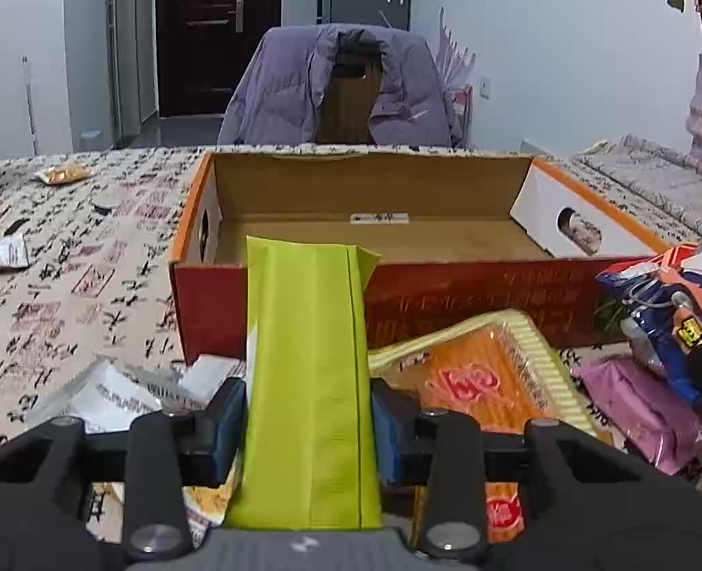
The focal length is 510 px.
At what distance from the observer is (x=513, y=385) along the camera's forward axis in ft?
0.687

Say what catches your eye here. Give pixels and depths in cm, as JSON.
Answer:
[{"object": "cardboard box", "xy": [400, 227], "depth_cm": 47.8}, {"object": "pinkish-purple packet", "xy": [638, 404], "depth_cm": 24.1}, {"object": "orange tray pack", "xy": [481, 377], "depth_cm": 21.4}, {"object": "purple jacket", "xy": [278, 90], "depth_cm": 117.5}, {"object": "lime-green packet", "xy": [308, 377], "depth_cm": 12.6}]

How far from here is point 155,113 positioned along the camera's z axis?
4.329 metres

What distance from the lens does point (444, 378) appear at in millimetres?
210

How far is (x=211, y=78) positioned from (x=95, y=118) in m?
1.790

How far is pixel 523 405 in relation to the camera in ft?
0.649

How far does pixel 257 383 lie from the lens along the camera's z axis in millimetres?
123

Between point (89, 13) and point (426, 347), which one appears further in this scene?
point (89, 13)

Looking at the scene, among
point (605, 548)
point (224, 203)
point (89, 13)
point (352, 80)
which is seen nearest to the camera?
point (605, 548)

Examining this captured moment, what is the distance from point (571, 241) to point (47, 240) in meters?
0.473

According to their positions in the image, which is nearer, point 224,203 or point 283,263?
point 283,263

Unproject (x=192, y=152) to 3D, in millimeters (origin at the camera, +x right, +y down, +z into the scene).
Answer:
(-224, -188, 680)

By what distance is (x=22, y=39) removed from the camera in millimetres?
2039

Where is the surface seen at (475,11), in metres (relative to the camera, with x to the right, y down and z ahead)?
(0.549, -1.144, 1.883)

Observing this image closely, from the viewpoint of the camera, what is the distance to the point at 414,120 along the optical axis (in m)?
1.232

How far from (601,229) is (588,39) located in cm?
112.6

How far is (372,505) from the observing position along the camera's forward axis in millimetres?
104

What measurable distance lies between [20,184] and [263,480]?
24.39 inches
